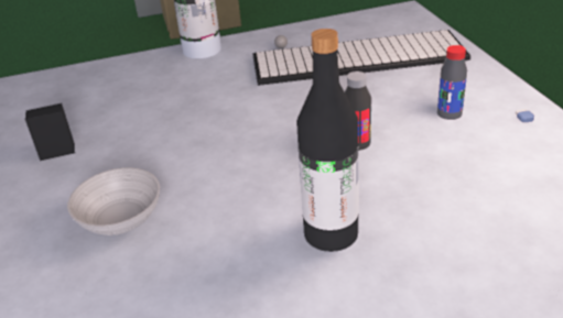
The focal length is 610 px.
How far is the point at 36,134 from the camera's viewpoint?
40.23 inches

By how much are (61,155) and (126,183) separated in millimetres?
194

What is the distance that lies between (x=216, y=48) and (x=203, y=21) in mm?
78

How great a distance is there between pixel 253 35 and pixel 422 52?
1.308ft

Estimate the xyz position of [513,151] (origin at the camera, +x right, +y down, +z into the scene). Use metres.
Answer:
(0.369, -0.013, 0.980)

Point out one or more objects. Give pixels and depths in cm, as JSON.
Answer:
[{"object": "bottle", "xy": [452, 84], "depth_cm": 102.5}, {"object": "box", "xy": [50, 131], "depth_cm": 102.6}, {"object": "bowl", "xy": [115, 200], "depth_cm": 93.4}]

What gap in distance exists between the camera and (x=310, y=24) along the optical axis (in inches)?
56.90

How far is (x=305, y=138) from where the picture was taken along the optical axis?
73.1 cm

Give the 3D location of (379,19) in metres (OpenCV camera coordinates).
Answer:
(0.232, -0.333, 1.440)

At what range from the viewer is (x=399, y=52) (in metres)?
1.25

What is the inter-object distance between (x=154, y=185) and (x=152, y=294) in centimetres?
18.7

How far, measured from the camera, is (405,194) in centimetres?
91.2

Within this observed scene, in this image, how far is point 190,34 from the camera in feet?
4.30

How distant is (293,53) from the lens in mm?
1288

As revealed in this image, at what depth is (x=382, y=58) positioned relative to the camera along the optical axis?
1.24 metres
